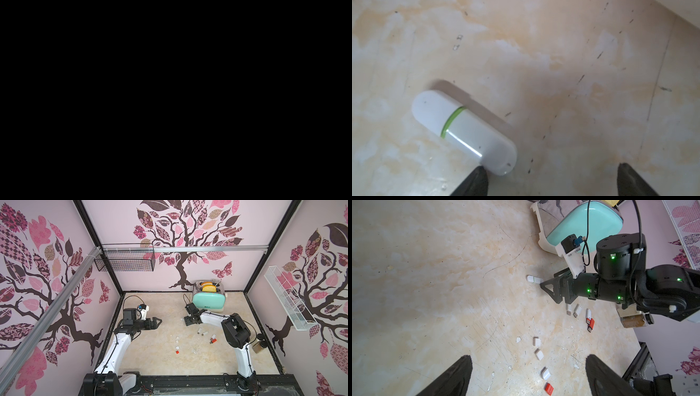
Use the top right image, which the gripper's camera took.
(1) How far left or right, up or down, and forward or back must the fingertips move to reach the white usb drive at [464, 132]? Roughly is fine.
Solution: 47 millimetres left; 21 millimetres up; 8 millimetres forward
